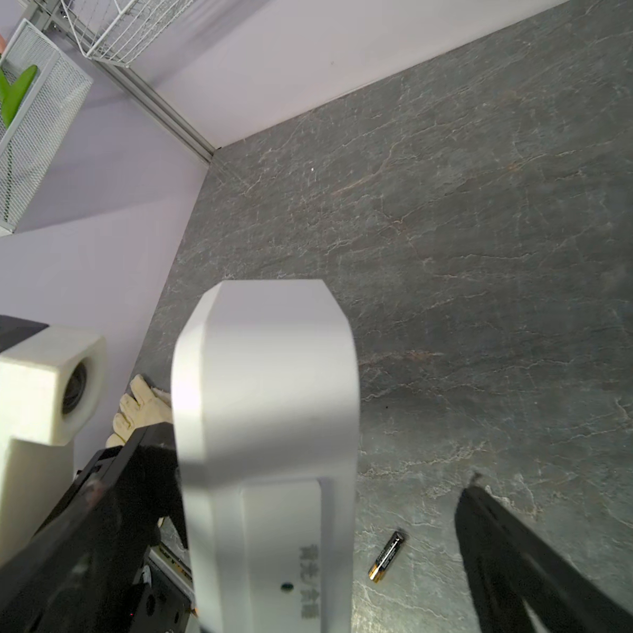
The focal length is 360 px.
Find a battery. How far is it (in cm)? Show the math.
Pixel: (386, 555)
Edges: (371, 580), (404, 530)
Apparent size = √((404 − 371)² + (580 − 530)²) = 60 px
Physical size ≈ 5.1 cm
Depth = focal length × physical size ÷ apparent size = 360 × 5.1 ÷ 60 = 30.6 cm
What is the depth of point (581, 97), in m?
0.357
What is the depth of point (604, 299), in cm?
28.7
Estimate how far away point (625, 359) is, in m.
0.266
